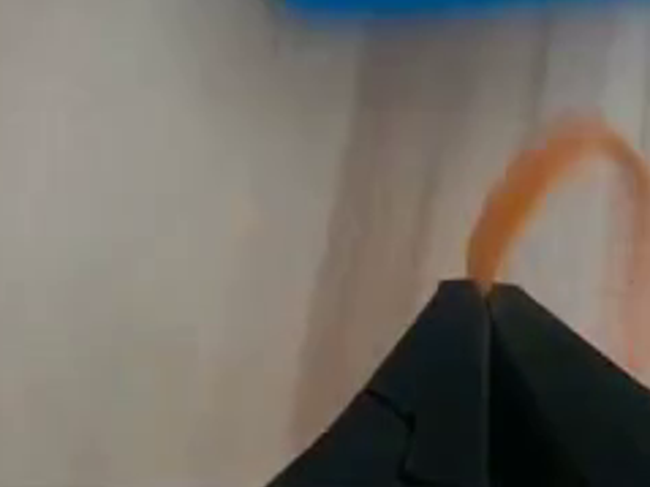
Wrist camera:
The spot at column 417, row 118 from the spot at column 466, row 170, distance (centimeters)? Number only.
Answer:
1.9
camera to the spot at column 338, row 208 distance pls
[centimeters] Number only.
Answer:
22.4
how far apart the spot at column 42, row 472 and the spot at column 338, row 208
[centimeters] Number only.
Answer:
8.9
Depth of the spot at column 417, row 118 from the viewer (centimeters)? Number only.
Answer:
23.2
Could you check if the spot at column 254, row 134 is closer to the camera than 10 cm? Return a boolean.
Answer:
false
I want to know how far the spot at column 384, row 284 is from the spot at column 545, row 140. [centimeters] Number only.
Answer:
6.3
